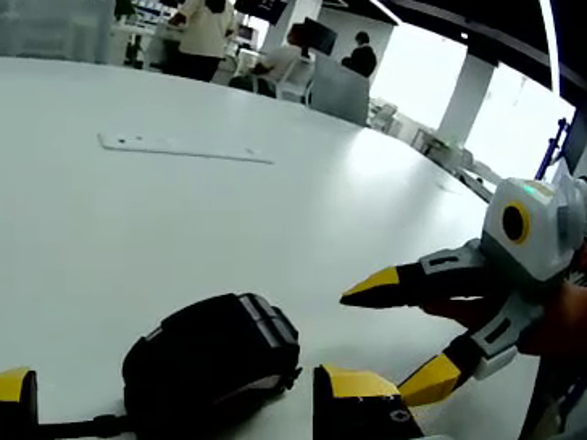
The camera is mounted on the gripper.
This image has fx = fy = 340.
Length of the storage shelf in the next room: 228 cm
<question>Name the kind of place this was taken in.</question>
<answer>It looks like an office or workshop with large bright windows.</answer>
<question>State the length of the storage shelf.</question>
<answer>The storage shelf is 228 cm long.</answer>
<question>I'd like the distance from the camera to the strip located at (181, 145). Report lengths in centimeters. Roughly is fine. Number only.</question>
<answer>49</answer>
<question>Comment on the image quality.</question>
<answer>Slightly soft, with overexposed windows</answer>
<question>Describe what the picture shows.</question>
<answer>A black pouch-like item and a flat white strip lie on a white table, with yellow-tipped gripper fingers in the foreground and people in the background.</answer>
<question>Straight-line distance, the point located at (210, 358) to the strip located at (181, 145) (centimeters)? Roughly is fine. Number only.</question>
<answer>42</answer>
